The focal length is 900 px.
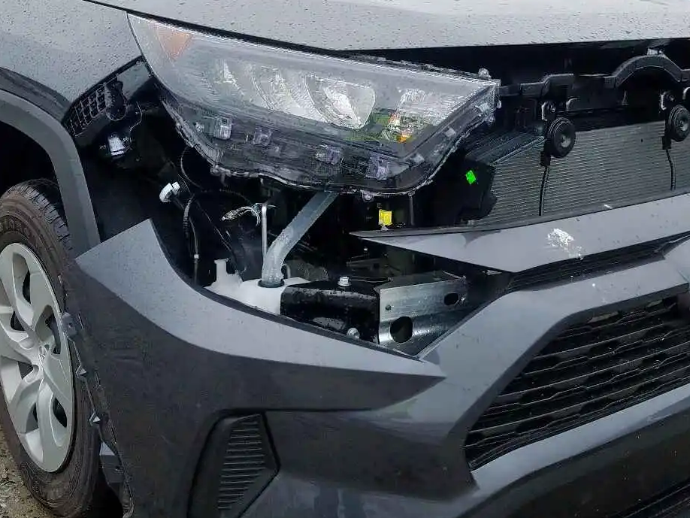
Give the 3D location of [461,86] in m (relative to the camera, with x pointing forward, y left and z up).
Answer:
(1.52, -0.20, 0.29)

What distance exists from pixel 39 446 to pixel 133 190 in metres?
0.80

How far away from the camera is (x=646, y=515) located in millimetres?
1796

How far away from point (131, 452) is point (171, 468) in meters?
0.13

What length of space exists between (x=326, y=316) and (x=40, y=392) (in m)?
0.94

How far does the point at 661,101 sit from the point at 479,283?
0.70m

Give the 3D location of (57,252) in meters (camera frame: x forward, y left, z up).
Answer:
(1.80, 0.58, 0.01)

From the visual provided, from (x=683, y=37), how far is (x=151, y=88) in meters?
1.09

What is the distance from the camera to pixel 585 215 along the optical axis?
162 centimetres

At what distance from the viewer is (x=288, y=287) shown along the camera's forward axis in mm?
1515

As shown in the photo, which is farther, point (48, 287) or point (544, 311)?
point (48, 287)

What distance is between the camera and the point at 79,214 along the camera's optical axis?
1692 millimetres

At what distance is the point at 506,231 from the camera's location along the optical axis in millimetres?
1532

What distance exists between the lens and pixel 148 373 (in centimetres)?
154

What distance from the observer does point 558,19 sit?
1767mm

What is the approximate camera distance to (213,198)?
1.62 m

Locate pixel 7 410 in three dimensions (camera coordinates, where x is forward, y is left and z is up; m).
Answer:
(2.24, 0.84, -0.37)

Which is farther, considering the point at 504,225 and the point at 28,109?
the point at 28,109

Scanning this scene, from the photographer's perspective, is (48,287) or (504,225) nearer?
(504,225)

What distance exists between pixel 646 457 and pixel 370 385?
58 centimetres

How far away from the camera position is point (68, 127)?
1709 mm
